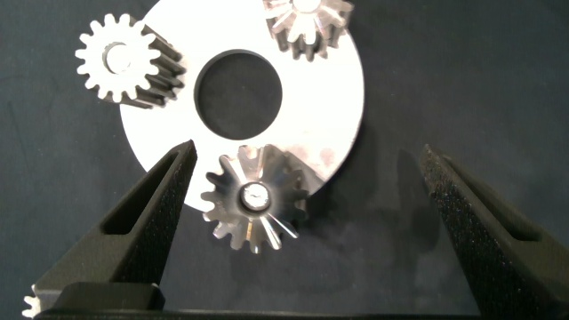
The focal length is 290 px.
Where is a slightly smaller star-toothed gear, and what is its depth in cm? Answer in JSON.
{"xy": [308, 22], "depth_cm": 13.8}
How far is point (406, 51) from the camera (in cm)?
16.3
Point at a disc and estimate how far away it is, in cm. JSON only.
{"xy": [337, 98], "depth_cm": 16.3}
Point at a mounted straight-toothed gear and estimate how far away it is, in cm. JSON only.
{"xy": [120, 60], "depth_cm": 14.0}
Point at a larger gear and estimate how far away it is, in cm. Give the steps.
Position in the image: (255, 197)
Endpoints: (252, 148), (256, 253)
Apparent span = sqrt((256 - 252)^2 + (253 - 148)^2) = 105 px
Physical span ≈ 4.9 cm
Distance = focal length * physical span / apparent span = 290 * 4.9 / 105 = 13.5 cm
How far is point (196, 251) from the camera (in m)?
0.174
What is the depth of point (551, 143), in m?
0.161
